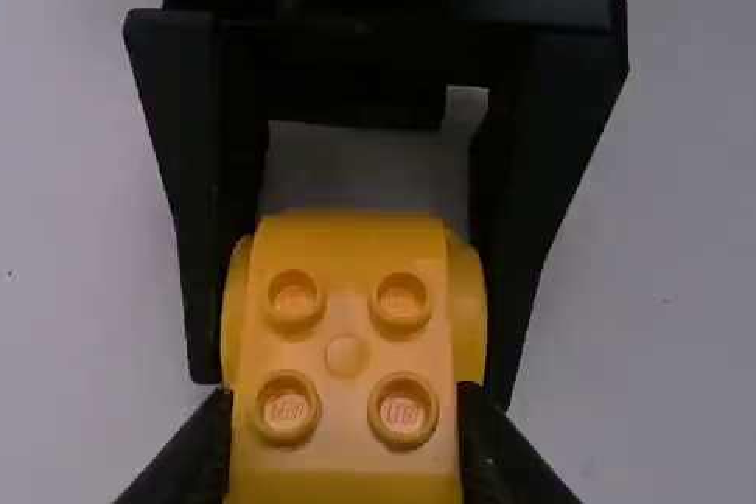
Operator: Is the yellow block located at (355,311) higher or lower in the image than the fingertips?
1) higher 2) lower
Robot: 1
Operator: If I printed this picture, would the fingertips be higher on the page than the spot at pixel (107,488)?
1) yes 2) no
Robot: 1
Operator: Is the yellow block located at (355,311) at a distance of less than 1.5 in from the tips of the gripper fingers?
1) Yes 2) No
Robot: 1
